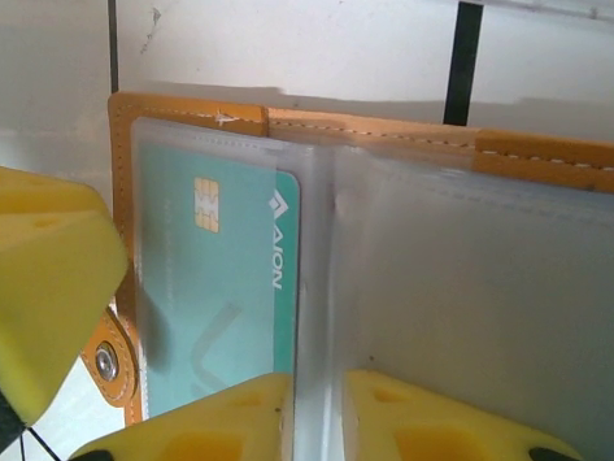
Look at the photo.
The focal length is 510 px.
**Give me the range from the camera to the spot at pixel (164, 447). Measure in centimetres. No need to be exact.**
Around 7cm

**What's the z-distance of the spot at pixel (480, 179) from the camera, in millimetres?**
Around 72mm

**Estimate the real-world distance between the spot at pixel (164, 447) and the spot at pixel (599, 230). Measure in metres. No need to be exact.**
Around 0.06m

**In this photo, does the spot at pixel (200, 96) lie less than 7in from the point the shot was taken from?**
Yes

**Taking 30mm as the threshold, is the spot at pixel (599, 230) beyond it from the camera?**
Yes

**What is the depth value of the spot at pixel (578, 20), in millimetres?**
Around 65mm

